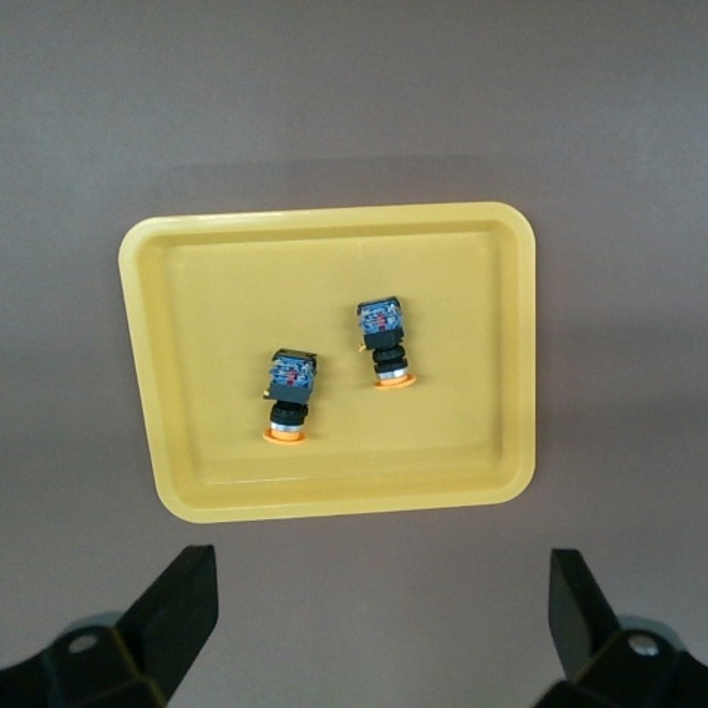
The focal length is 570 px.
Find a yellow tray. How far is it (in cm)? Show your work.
Position in the image: (224, 288)
Edges: (138, 371), (534, 352)
Apparent span = √((534 − 138)² + (371 − 352)²) = 396 px
Real span ≈ 33.7 cm
Distance from the camera = focal length × real span / apparent span = 570 × 33.7 / 396 = 48.5 cm
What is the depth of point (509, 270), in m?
0.48
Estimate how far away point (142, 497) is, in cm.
52.5
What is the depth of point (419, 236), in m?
0.49
